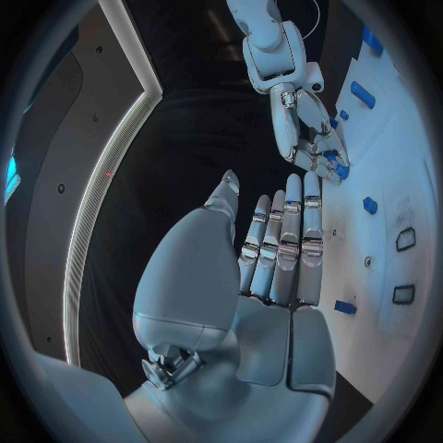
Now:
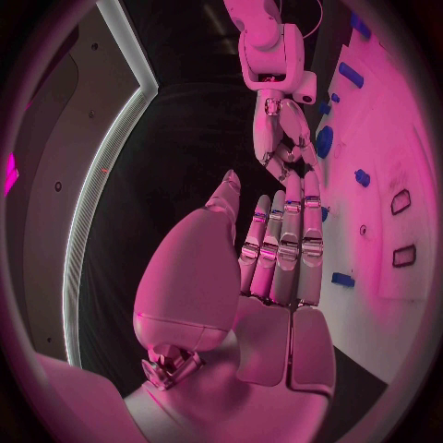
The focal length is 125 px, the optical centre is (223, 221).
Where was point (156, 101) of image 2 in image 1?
[160, 107]
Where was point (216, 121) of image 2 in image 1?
[219, 128]
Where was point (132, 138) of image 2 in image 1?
[136, 143]
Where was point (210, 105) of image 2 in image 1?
[214, 112]
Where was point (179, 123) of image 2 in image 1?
[183, 129]
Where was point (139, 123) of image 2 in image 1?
[143, 127]
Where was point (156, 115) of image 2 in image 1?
[160, 121]
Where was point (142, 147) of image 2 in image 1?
[145, 152]
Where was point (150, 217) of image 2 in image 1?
[153, 223]
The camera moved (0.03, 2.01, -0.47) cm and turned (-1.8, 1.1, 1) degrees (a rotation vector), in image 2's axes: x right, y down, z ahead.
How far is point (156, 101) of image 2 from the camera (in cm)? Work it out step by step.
In image 1: (160, 107)
Lens distortion: too large to triangulate
Estimated depth ≈ 110.9 cm
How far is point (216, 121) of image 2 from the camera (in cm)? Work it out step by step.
In image 1: (219, 128)
Lens distortion: too large to triangulate
Estimated depth ≈ 81.3 cm
